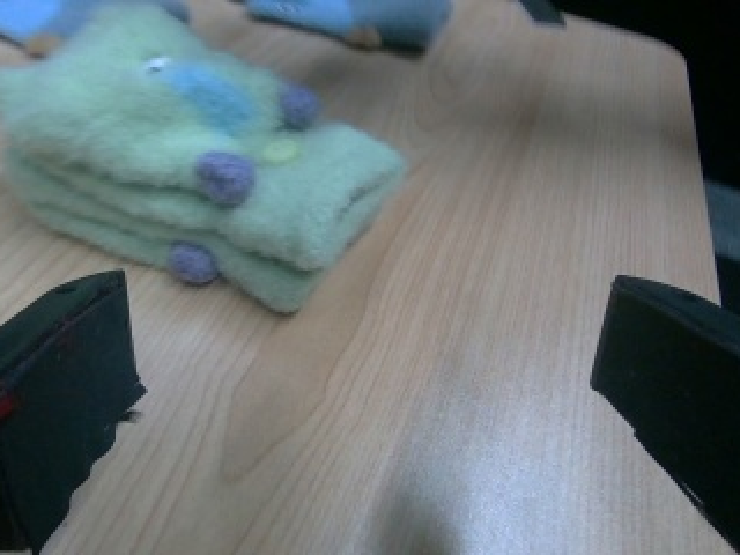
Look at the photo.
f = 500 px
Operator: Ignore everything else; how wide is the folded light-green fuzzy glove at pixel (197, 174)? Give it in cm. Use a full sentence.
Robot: A gripper closing on the folded light-green fuzzy glove at pixel (197, 174) needs an opening of about 7 centimetres.
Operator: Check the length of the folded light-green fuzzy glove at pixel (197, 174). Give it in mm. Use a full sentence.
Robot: From one end to the other, the folded light-green fuzzy glove at pixel (197, 174) is roughly 103 millimetres.
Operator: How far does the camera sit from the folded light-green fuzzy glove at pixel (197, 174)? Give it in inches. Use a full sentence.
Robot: The z-distance from the camera to the folded light-green fuzzy glove at pixel (197, 174) is 5 inches.
